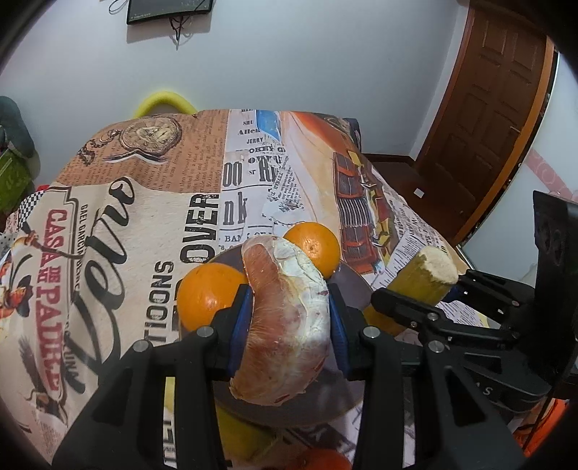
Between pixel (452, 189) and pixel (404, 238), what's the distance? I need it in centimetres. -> It's about 181.0 centimetres.
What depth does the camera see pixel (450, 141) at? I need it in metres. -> Roughly 1.431 metres from the viewpoint.
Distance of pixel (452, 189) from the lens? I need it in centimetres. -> 154.5 centimetres from the camera.
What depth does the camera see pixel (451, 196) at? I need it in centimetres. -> About 157.9 centimetres from the camera.
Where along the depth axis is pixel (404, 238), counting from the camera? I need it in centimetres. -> 30.8 centimetres, roughly.
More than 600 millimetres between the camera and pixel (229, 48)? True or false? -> True.
